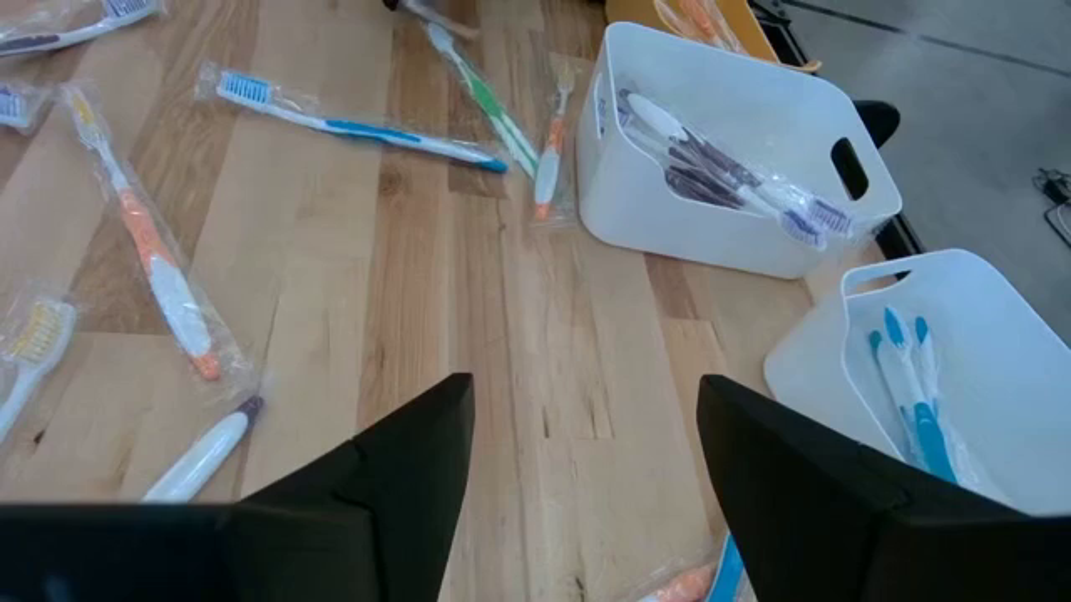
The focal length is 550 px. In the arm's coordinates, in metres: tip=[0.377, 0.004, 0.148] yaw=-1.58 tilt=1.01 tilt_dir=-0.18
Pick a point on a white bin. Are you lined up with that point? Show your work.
White bin: pixel (1001, 352)
Spot straight below the gripper: (458, 557)
Offset right in the image ≈ 0.309 m
Offset up in the image ≈ 0.120 m
Image right, in the arm's axes = (cos(yaw), sin(yaw)) = (cos(-1.58), sin(-1.58)) = (-0.009, -1.000)
Image up, in the arm's axes = (-sin(yaw), cos(yaw)) = (1.000, -0.009)
Move = offset right × image right + offset up × image up = 0.309 × (-0.009, -1.000) + 0.120 × (1.000, -0.009) = (0.117, -0.310) m
Target = tip + move = (0.377, 0.004) + (0.117, -0.310) = (0.494, -0.306) m
Distance to move = √(0.117² + (-0.310)²) = 0.331 m
Lined up (within 0.02 m)? 0.331 ≥ 0.02, so no
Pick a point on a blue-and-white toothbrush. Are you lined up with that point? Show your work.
Blue-and-white toothbrush: pixel (246, 91)
Spot straight below the gripper: (458, 557)
Offset right in the image ≈ -0.161 m
Offset up in the image ≈ 0.262 m
Image right, in the arm's axes = (cos(yaw), sin(yaw)) = (cos(-1.58), sin(-1.58)) = (-0.009, -1.000)
Image up, in the arm's axes = (-sin(yaw), cos(yaw)) = (1.000, -0.009)
Move = offset right × image right + offset up × image up = -0.161 × (-0.009, -1.000) + 0.262 × (1.000, -0.009) = (0.263, 0.159) m
Target = tip + move = (0.377, 0.004) + (0.263, 0.159) = (0.640, 0.163) m
Distance to move = √(0.263² + 0.159²) = 0.307 m
Lined up (within 0.02 m)? 0.307 ≥ 0.02, so no
